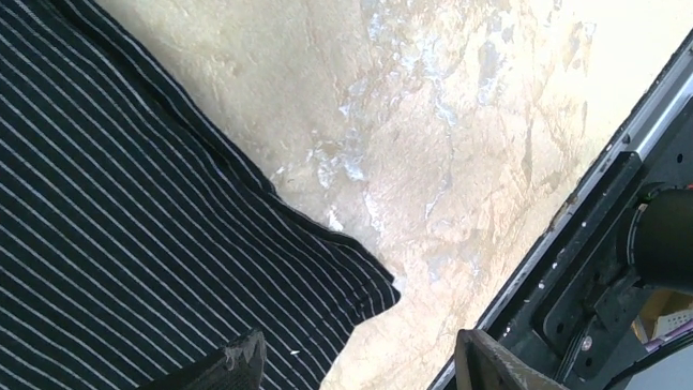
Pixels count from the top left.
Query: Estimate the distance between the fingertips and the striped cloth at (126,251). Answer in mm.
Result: 96
